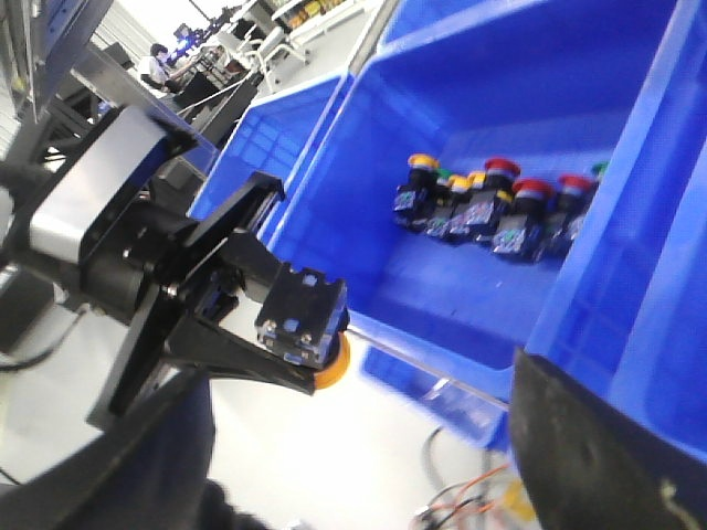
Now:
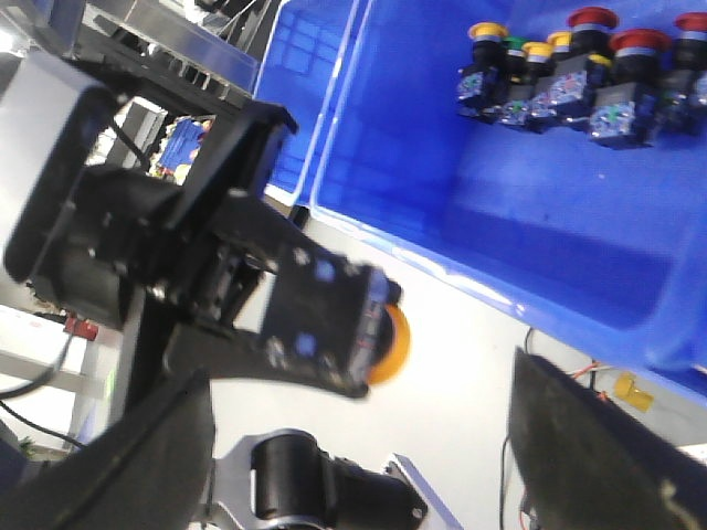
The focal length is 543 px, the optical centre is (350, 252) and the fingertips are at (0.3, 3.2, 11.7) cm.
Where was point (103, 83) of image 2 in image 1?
[170, 137]
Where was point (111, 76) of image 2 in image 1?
[175, 133]
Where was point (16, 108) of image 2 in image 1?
[112, 142]
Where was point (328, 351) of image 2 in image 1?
[306, 331]
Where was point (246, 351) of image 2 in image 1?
[230, 343]
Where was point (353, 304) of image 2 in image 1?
[327, 304]
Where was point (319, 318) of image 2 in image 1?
[303, 309]
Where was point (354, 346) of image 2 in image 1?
[323, 333]
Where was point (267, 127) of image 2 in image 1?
[265, 192]
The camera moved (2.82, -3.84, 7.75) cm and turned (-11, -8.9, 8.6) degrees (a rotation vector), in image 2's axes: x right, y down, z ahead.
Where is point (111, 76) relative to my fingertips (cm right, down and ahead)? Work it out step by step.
Match in image 1: (175, 133)
Lens distortion: small
Without the rotation = (175, 133) rotated by (11, 8.9, -8.6) degrees = (233, 48)
Disparity in x = 233 − 111 = 122 px
Pixels from centre = 233 − 350 = -117 px
Depth = (focal length × move right − pixels from centre × move ahead) / disparity = (543 × 2.82 − (-117) × 7.75) / 122 = (1531.26 − (-906.75)) / 122 = 2438.01 / 122 = 20.0 cm
Right of the camera = (x − centre x) × depth / focal length = (111 − 350) × 20.0 / 543 = -8.8 cm
Down from the camera = (y − centre y) × depth / focal length = (76 − 252) × 20.0 / 543 = -6.5 cm
From the fingertips = (right, down, depth) − fingertips = (-8.8, -6.5, 20.0) − (0.3, 3.2, 11.7) = (-9.1, -9.7, 8.3) cm
If I closed now, would that point be between the fingertips? no
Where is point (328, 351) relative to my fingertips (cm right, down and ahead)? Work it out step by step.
Match in image 1: (306, 331)
Lens distortion: small
Without the rotation = (306, 331) rotated by (11, 8.9, -8.6) degrees = (395, 226)
Disparity in y = 226 − 351 = -125 px
Pixels from centre = 226 − 252 = -26 px
Depth = (focal length × move down − pixels from centre × move ahead) / disparity = (543 × (-3.84) − (-26) × 7.75) / (-125) = (-2085.12 − (-201.5)) / (-125) = -1883.62 / (-125) = 15.1 cm
Right of the camera = (x − centre x) × depth / focal length = (328 − 350) × 15.1 / 543 = -0.6 cm
Down from the camera = (y − centre y) × depth / focal length = (351 − 252) × 15.1 / 543 = 2.8 cm
From the fingertips = (right, down, depth) − fingertips = (-0.6, 2.8, 15.1) − (0.3, 3.2, 11.7) = (-0.9, -0.4, 3.4) cm
If I closed now, would that point be between the fingertips? no
